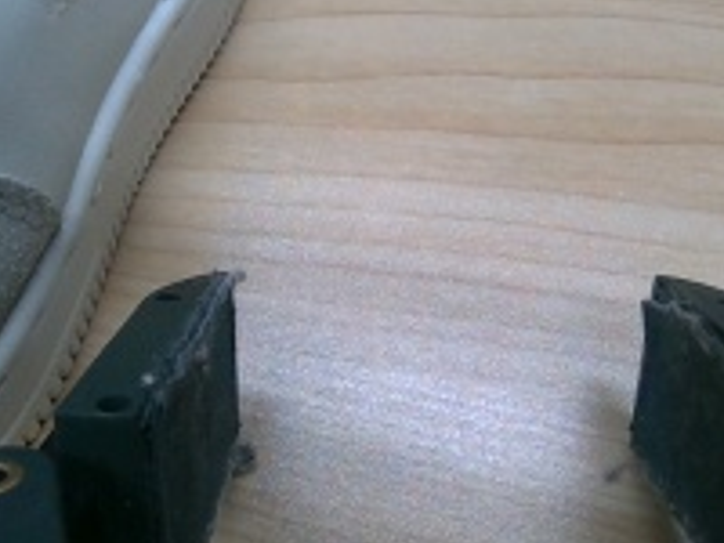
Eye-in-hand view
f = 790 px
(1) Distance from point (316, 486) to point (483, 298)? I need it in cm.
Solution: 3.7 cm
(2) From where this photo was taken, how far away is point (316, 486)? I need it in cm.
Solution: 10.3 cm
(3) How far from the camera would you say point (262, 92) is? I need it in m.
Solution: 0.140 m
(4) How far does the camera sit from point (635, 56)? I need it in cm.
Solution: 14.5 cm
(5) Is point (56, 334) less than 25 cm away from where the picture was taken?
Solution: yes
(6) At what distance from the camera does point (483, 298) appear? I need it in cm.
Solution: 11.8 cm
